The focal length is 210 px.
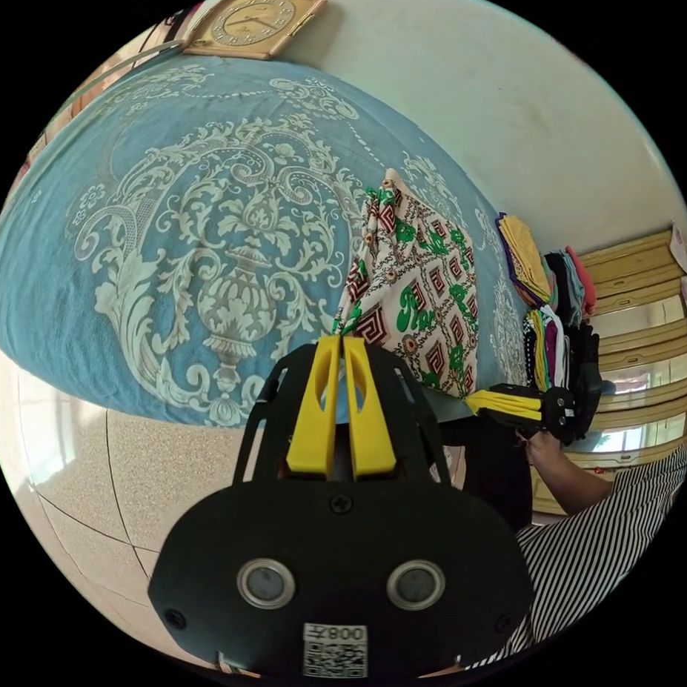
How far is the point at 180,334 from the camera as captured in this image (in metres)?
0.182

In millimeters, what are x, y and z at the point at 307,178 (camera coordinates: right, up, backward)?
(-65, 301, -307)

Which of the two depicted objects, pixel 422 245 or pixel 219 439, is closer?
pixel 422 245

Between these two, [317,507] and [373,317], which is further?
[373,317]

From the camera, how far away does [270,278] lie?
0.248 metres

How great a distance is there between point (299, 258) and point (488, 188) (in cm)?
152.1

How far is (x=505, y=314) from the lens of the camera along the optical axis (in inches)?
28.96

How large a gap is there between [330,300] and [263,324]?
101mm

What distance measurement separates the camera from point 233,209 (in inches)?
9.09

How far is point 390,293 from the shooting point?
316mm

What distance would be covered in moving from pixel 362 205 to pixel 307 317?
0.911ft

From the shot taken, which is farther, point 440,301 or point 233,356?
point 440,301

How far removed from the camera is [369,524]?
0.137 ft

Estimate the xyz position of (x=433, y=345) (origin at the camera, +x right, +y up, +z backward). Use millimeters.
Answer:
(163, -4, -359)

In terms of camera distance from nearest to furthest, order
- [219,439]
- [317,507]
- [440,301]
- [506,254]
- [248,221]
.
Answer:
[317,507]
[248,221]
[440,301]
[219,439]
[506,254]

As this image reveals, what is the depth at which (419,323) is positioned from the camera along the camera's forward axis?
13.60 inches

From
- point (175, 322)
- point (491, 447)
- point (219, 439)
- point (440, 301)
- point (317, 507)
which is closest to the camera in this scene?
point (317, 507)

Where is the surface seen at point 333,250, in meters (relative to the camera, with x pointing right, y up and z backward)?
(-0.015, 0.145, -0.308)

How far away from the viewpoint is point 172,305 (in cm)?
18.0

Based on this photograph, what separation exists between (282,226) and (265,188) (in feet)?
0.270

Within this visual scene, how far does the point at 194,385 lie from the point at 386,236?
365 mm

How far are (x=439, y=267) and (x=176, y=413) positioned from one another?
0.537 m

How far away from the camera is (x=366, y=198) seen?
362 mm
